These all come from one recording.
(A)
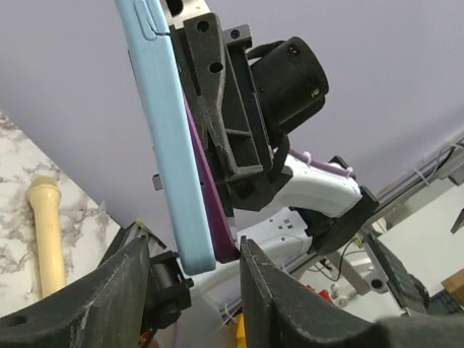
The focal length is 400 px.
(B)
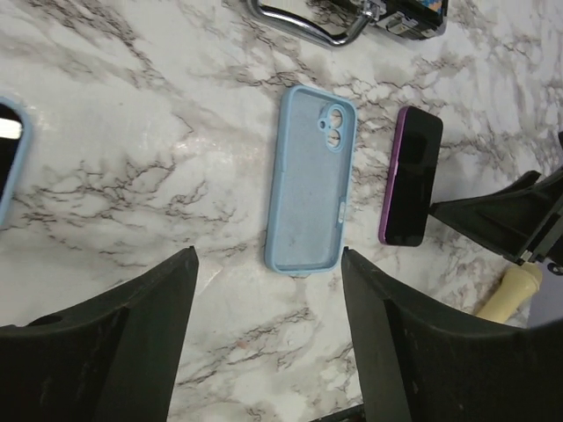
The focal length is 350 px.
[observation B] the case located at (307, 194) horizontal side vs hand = right
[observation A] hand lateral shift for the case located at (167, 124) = 0.007 m left
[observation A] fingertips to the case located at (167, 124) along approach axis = 0.017 m
